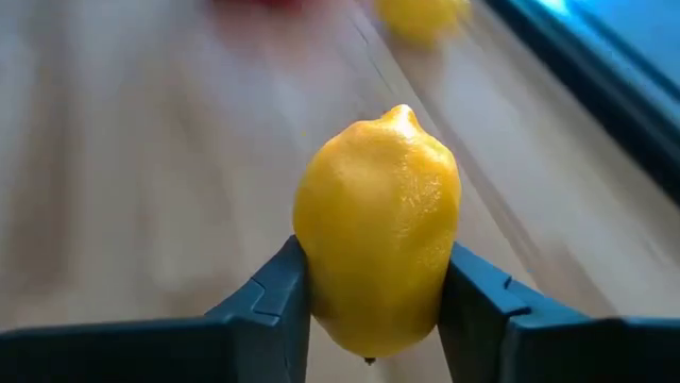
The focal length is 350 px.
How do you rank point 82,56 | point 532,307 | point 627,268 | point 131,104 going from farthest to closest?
point 82,56
point 131,104
point 627,268
point 532,307

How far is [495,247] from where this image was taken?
0.588ft

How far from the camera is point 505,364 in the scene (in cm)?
6.6

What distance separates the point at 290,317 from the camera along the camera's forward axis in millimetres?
71

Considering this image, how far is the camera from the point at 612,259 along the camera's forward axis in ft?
0.57

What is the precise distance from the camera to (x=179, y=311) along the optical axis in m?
0.17

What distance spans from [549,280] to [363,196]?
0.14 metres

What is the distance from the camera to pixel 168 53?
259mm

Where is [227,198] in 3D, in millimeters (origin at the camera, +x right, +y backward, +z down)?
(-68, -198, 3)

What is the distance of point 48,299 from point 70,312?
1.5 centimetres

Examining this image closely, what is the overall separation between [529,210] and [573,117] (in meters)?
0.08

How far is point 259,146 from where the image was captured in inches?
8.46

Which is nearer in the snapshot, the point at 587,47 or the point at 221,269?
the point at 221,269

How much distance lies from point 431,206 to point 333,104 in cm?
16.3

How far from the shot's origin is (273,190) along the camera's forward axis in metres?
0.20

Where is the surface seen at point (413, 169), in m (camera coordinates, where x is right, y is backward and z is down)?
(0.016, -0.082, -0.005)

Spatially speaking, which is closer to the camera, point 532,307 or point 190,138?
point 532,307

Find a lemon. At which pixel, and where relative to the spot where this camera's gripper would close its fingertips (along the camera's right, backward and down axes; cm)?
(377, 249), offset (-0.3, 3.0, -0.6)
